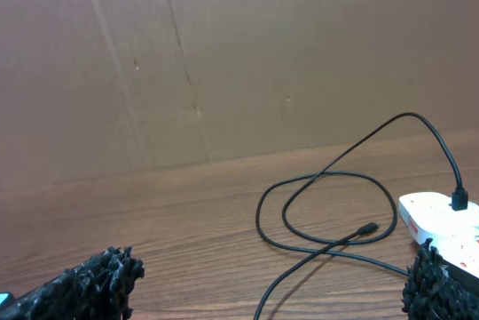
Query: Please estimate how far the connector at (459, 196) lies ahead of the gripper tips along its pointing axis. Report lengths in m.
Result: 0.171
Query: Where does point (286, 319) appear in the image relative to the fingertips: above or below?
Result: below
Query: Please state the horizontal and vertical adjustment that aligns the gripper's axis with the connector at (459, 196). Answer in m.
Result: 0.183 right / 0.080 down
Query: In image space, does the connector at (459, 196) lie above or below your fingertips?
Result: above
